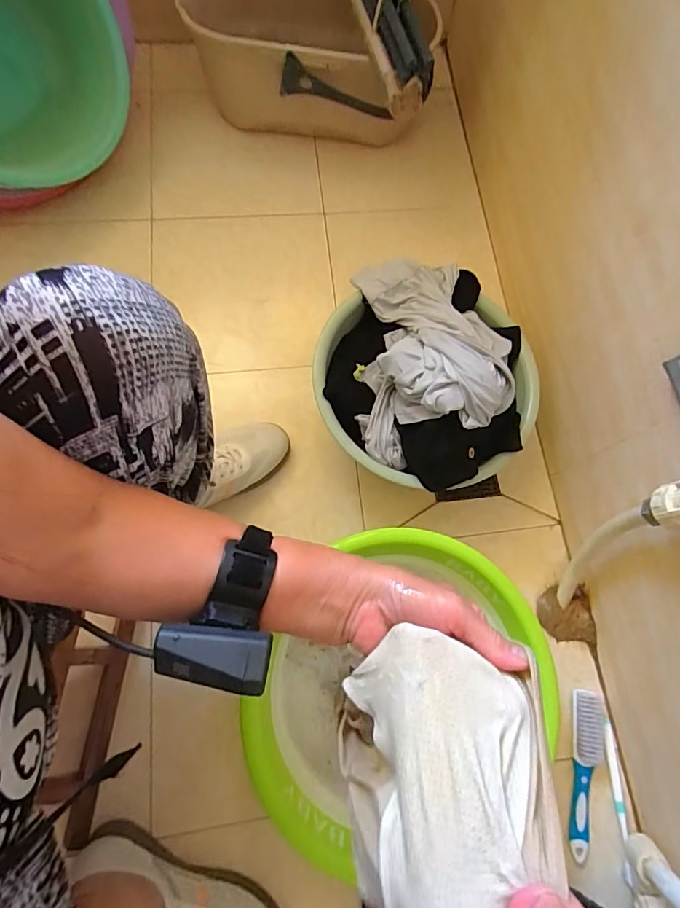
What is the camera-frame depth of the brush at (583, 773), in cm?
59.2
